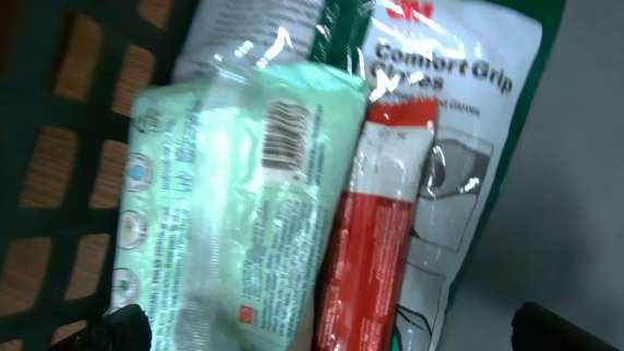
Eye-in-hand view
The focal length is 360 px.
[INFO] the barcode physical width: 13 millimeters
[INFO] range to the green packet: 111 millimeters
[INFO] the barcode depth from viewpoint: 112 millimeters
